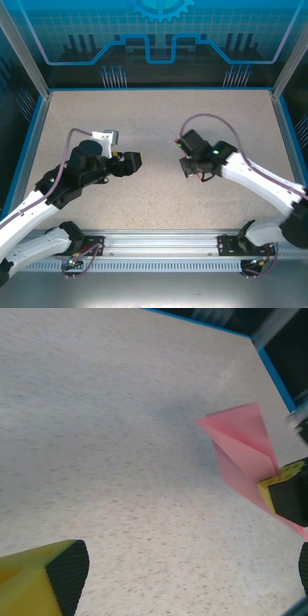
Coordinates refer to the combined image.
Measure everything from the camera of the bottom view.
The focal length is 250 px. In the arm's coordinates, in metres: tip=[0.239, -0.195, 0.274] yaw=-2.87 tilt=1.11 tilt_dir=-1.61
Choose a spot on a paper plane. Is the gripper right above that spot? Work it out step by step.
Paper plane: at (241, 442)
Spot straight below the gripper: (72, 590)
Error right in the image ≈ 0.119 m
Error up in the image ≈ 0.151 m
Image right, in the arm's axes = (cos(yaw), sin(yaw)) = (cos(-2.87), sin(-2.87)) = (-0.963, -0.268)
Image up, in the arm's axes = (-sin(yaw), cos(yaw)) = (0.268, -0.963)
Move = error right × image right + error up × image up = 0.119 × (-0.963, -0.268) + 0.151 × (0.268, -0.963) = (-0.074, -0.177) m
Target = tip + move = (0.239, -0.195) + (-0.074, -0.177) = (0.165, -0.372) m
Length of the move = √((-0.074)² + (-0.177)²) = 0.192 m
Lined up (within 0.02 m)? 0.192 ≥ 0.02, so no
